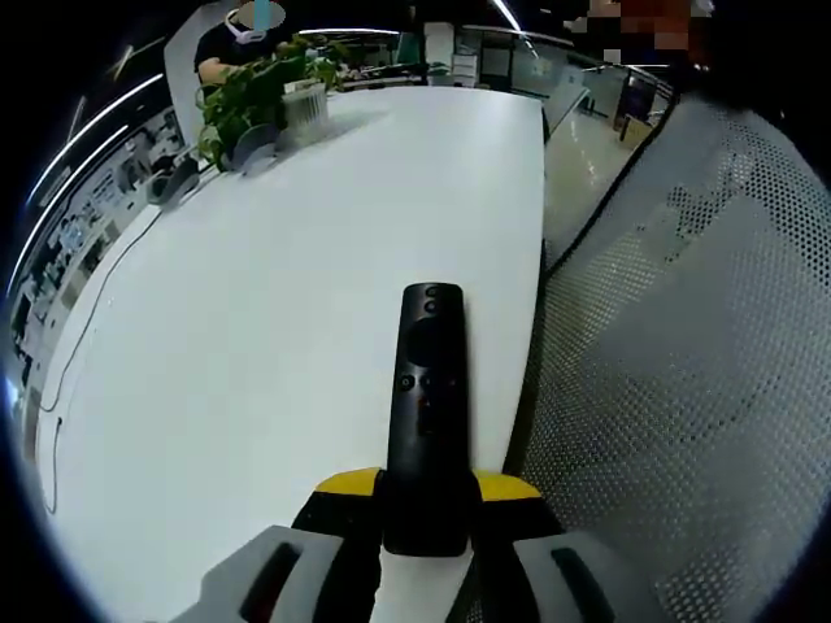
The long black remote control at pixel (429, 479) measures 0.035 m across.
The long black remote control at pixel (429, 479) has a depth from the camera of 0.104 m.
